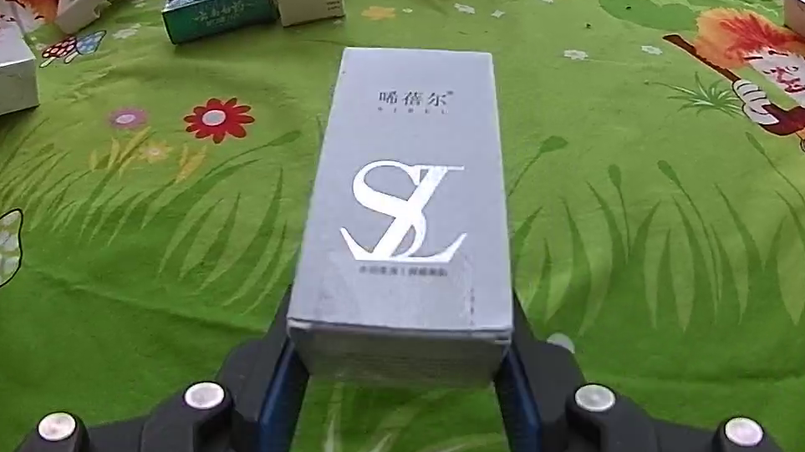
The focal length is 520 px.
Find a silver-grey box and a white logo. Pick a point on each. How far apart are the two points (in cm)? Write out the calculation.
Silver-grey box: at (401, 292), depth ≈ 9.3 cm
White logo: at (405, 212), depth ≈ 10.5 cm
Difference in the image plane ≈ 1.4 cm
Depth difference = 10.5 − 9.3 = 1.2 cm
Straight-line distance = √(difference in the image plane² + depth difference²) = √(1.4² + 1.2²) = 1.8 cm
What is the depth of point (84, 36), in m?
0.337
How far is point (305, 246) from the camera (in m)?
0.100
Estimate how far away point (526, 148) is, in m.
0.220
